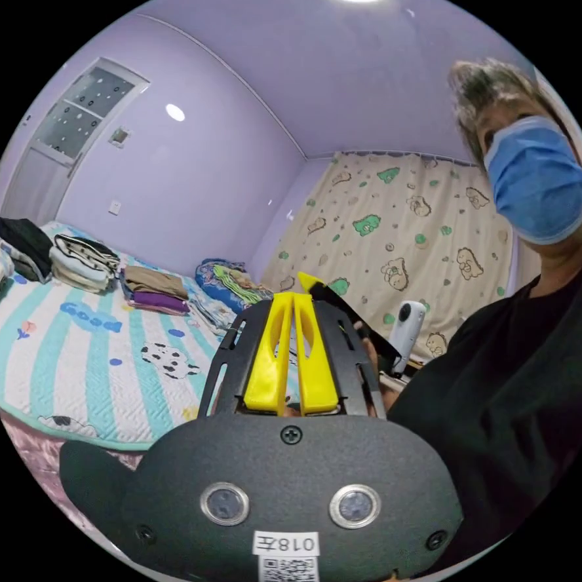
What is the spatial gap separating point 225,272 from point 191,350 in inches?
56.94

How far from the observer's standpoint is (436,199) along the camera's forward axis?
1326mm

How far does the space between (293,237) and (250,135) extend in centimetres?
151.3

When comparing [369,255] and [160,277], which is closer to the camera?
[160,277]

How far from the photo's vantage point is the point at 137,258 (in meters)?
1.547

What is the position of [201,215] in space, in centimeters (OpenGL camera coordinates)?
(-106.1, 89.3, -193.0)

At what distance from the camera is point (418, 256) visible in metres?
1.329

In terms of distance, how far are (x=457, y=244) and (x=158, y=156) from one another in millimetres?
2969

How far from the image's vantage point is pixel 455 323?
1.052 meters

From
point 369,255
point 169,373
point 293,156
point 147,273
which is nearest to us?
point 169,373

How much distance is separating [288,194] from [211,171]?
1229 millimetres

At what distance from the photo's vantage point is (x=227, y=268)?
2.181 metres

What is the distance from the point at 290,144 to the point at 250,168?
0.857 m

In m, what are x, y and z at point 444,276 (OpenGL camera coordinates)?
(1.239, 0.123, -1.178)

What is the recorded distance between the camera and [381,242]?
5.090 feet

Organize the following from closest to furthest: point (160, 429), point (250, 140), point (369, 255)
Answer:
1. point (160, 429)
2. point (369, 255)
3. point (250, 140)

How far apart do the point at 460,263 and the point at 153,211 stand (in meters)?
2.934

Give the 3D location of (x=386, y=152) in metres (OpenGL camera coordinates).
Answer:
(1.209, 1.785, -1.771)

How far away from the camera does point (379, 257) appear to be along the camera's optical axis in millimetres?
1526

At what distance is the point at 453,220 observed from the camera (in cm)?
120.8

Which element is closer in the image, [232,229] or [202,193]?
[202,193]

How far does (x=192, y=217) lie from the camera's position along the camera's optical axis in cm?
186.1

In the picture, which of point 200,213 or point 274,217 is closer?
point 200,213
